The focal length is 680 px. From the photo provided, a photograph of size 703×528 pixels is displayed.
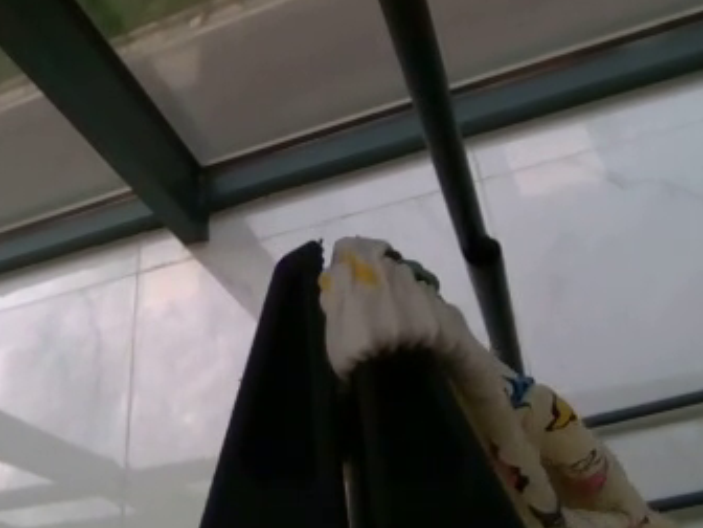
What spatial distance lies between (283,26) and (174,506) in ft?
2.771

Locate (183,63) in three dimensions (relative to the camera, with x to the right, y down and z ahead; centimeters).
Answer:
(-29.9, -35.0, 117.6)

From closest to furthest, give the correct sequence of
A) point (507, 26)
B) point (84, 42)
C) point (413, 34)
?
1. point (413, 34)
2. point (84, 42)
3. point (507, 26)

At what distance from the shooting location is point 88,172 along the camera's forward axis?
135.2cm

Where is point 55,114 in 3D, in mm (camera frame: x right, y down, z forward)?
(-548, -277, 1206)

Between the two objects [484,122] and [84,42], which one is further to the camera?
[484,122]

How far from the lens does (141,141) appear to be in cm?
118.7

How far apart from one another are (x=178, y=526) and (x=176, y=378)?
26.7cm

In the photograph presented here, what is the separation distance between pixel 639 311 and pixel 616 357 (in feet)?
0.284

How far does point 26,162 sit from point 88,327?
354mm

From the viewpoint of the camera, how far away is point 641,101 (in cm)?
129.9

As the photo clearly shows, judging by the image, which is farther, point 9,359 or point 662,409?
point 9,359

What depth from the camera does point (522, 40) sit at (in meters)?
1.276

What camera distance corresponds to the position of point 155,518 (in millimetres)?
1144

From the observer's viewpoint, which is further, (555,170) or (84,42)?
(555,170)

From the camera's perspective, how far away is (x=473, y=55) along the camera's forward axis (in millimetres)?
1284

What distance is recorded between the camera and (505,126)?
52.45 inches

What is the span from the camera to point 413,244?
1.266 meters

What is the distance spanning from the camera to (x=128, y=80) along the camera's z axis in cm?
114.8

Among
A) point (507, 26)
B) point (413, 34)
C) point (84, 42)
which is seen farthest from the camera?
point (507, 26)

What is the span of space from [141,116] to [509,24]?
66.5 cm

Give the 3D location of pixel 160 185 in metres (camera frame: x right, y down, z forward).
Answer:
(-0.359, -0.146, 1.239)

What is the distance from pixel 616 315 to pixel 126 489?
885mm
